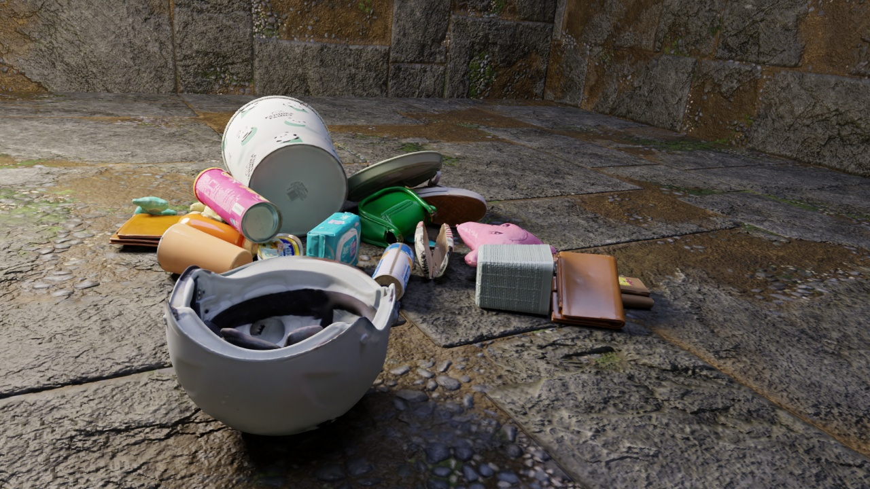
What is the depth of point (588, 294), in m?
0.934
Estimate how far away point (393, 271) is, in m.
0.946
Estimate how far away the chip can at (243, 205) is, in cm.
103.8
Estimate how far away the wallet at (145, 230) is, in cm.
108.6
